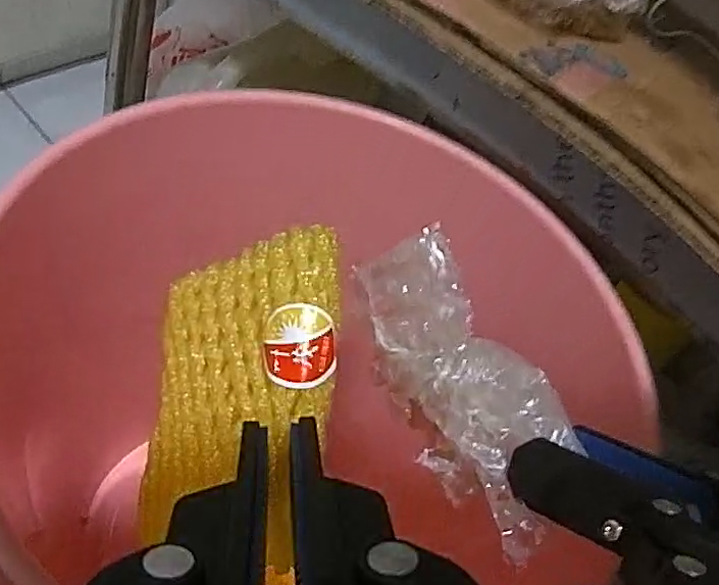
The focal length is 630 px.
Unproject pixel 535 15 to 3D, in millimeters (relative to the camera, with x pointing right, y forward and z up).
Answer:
(99, 307, 147)

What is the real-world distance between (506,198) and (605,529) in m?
0.15

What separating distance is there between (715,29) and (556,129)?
40.4 centimetres

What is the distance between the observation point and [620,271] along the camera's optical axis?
29.2 centimetres

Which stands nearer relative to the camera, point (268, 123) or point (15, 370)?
point (15, 370)

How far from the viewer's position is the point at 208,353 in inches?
5.81

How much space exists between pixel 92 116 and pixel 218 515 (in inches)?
39.14

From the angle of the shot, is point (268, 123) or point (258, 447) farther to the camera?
point (268, 123)

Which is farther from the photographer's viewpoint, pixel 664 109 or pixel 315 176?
pixel 664 109

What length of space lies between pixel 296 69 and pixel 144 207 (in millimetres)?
277

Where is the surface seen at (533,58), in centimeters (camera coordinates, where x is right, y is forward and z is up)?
(8.6, 27.9, 11.0)

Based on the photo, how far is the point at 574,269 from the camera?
23.3cm

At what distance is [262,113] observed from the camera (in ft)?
0.78

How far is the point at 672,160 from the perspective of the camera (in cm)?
25.7

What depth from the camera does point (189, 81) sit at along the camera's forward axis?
0.45 m

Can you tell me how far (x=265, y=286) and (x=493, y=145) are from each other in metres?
0.19

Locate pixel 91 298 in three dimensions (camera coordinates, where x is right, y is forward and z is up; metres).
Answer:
(-0.103, 0.227, -0.003)

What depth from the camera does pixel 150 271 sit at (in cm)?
25.4

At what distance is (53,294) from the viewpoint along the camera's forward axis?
19.9 cm

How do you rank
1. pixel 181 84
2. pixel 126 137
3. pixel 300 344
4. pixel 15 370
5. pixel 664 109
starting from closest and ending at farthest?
pixel 300 344
pixel 15 370
pixel 126 137
pixel 664 109
pixel 181 84

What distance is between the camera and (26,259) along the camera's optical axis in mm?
178

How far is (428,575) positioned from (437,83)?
27.4 centimetres

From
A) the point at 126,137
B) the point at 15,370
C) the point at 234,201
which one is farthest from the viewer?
the point at 234,201
